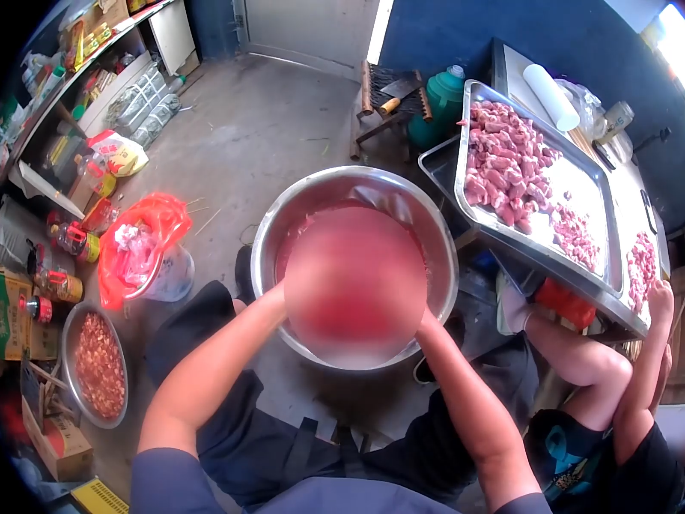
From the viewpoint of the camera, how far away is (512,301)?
639 mm

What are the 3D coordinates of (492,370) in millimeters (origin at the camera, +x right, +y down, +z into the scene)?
(213, 164, 306)

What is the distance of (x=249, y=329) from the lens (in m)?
0.32

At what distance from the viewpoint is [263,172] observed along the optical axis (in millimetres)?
883

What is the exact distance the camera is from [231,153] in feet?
2.94

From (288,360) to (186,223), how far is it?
0.50 meters

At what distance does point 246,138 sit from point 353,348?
0.89 m

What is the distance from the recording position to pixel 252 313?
336 millimetres

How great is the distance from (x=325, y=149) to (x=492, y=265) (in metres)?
0.74

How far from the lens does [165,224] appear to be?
0.59m

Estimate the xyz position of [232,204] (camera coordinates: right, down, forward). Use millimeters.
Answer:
(-379, -182, 838)

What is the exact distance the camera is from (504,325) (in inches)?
25.99

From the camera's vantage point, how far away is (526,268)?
0.60 metres

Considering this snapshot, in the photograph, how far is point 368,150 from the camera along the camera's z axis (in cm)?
94.6

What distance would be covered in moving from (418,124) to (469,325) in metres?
0.78

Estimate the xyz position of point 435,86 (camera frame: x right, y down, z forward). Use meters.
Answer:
(0.300, -0.582, 0.712)
